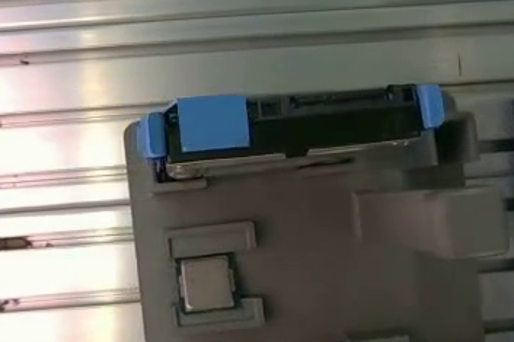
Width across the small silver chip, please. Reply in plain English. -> I'd put it at 3.3cm.
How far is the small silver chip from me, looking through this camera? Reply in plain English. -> The depth is 35.8cm.
